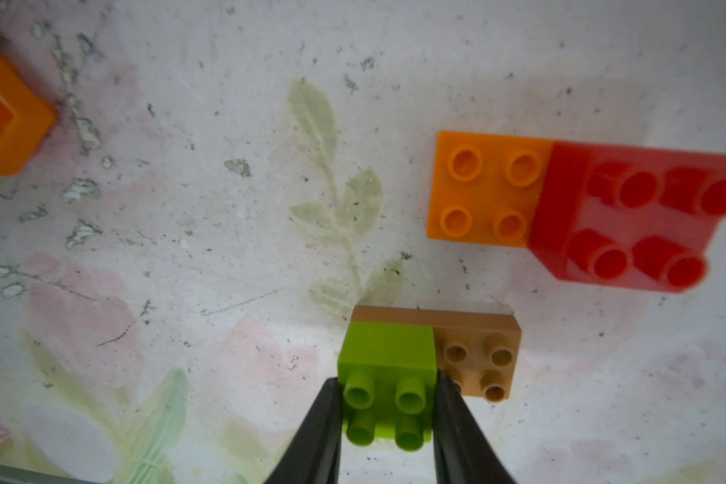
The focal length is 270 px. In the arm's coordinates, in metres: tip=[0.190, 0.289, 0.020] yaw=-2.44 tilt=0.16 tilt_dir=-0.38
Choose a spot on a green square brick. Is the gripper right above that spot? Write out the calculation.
Green square brick: pixel (390, 355)
Going straight down, the gripper lands at: (385, 391)
Offset right in the picture ≈ 0.002 m
Offset up in the picture ≈ 0.016 m
Picture right, in the arm's axes = (cos(yaw), sin(yaw)) = (cos(-2.44), sin(-2.44)) = (-0.764, -0.645)
Picture up, in the arm's axes = (-sin(yaw), cos(yaw)) = (0.645, -0.764)
Move = offset right · picture right + offset up · picture up = 0.002 · (-0.764, -0.645) + 0.016 · (0.645, -0.764) = (0.009, -0.014) m
Goal = tip + move = (0.190, 0.289) + (0.009, -0.014) = (0.199, 0.275) m
Distance to move = √(0.009² + (-0.014)²) = 0.017 m
Lined up (within 0.02 m)? 0.017 < 0.02, so yes
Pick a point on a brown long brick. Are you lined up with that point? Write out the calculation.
Brown long brick: pixel (477, 352)
Going straight down, the gripper lands at: (385, 391)
Offset right in the picture ≈ 0.033 m
Offset up in the picture ≈ 0.007 m
Picture right, in the arm's axes = (cos(yaw), sin(yaw)) = (cos(-2.44), sin(-2.44)) = (-0.764, -0.645)
Picture up, in the arm's axes = (-sin(yaw), cos(yaw)) = (0.645, -0.764)
Move = offset right · picture right + offset up · picture up = 0.033 · (-0.764, -0.645) + 0.007 · (0.645, -0.764) = (-0.021, -0.027) m
Goal = tip + move = (0.190, 0.289) + (-0.021, -0.027) = (0.169, 0.262) m
Distance to move = √((-0.021)² + (-0.027)²) = 0.034 m
Lined up (within 0.02 m)? 0.034 ≥ 0.02, so no
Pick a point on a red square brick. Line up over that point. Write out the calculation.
Red square brick: pixel (637, 218)
Going straight down, the gripper lands at: (385, 391)
Offset right in the picture ≈ 0.058 m
Offset up in the picture ≈ 0.062 m
Picture right, in the arm's axes = (cos(yaw), sin(yaw)) = (cos(-2.44), sin(-2.44)) = (-0.764, -0.645)
Picture up, in the arm's axes = (-sin(yaw), cos(yaw)) = (0.645, -0.764)
Move = offset right · picture right + offset up · picture up = 0.058 · (-0.764, -0.645) + 0.062 · (0.645, -0.764) = (-0.004, -0.085) m
Goal = tip + move = (0.190, 0.289) + (-0.004, -0.085) = (0.186, 0.204) m
Distance to move = √((-0.004)² + (-0.085)²) = 0.085 m
Lined up before moving (within 0.02 m)? 0.085 ≥ 0.02, so no
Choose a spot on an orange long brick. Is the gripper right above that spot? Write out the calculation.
Orange long brick: pixel (485, 188)
Going straight down, the gripper lands at: (385, 391)
Offset right in the picture ≈ 0.029 m
Offset up in the picture ≈ 0.065 m
Picture right, in the arm's axes = (cos(yaw), sin(yaw)) = (cos(-2.44), sin(-2.44)) = (-0.764, -0.645)
Picture up, in the arm's axes = (-sin(yaw), cos(yaw)) = (0.645, -0.764)
Move = offset right · picture right + offset up · picture up = 0.029 · (-0.764, -0.645) + 0.065 · (0.645, -0.764) = (0.020, -0.068) m
Goal = tip + move = (0.190, 0.289) + (0.020, -0.068) = (0.210, 0.221) m
Distance to move = √(0.020² + (-0.068)²) = 0.071 m
Lined up (within 0.02 m)? 0.071 ≥ 0.02, so no
